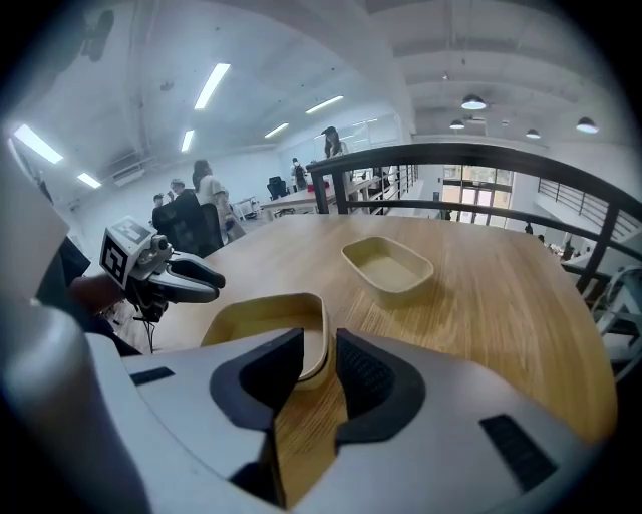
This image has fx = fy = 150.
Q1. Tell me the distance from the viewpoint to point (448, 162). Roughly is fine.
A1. ~41 centimeters

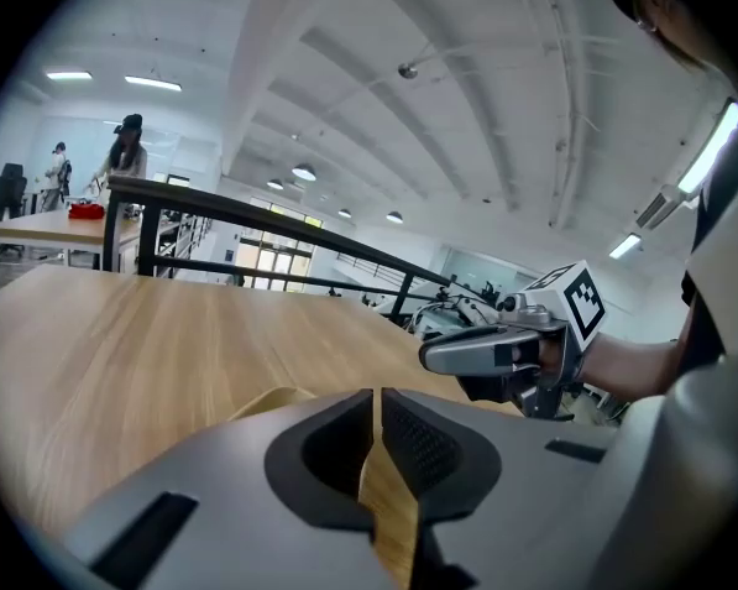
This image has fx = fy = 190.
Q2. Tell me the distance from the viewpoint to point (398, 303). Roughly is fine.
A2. ~141 centimeters

